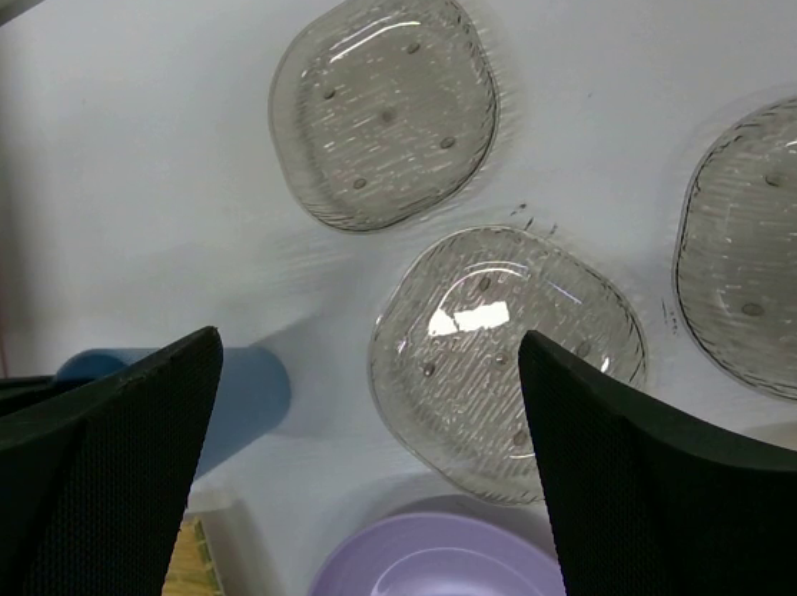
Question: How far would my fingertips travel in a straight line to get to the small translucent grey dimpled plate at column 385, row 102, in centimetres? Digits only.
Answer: 24.1

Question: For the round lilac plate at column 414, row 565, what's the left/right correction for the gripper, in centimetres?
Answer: right by 2.0

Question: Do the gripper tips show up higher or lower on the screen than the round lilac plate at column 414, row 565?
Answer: higher

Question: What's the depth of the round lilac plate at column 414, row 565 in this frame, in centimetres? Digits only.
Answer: 33.5

